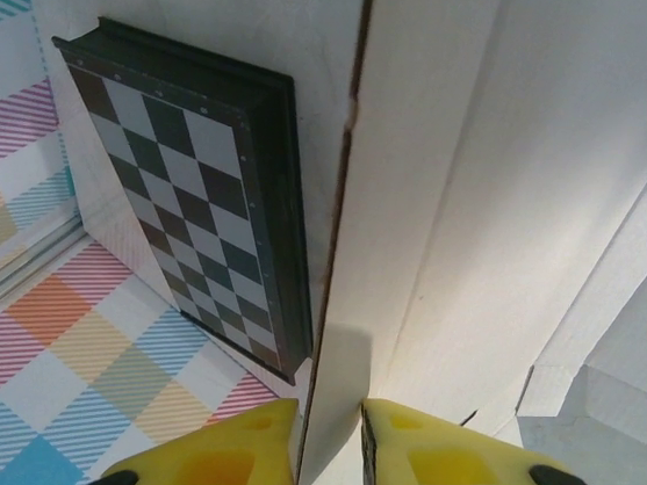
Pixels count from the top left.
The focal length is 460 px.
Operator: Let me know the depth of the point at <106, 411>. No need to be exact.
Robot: ~69 centimeters
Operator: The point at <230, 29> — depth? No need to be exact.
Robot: ~28 centimeters
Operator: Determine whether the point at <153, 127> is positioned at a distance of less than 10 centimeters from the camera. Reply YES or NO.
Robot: NO
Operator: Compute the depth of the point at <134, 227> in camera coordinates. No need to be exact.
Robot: ~60 centimeters
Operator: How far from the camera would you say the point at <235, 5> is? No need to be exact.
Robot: ~26 centimeters
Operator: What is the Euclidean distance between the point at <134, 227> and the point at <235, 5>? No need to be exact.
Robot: ~41 centimeters
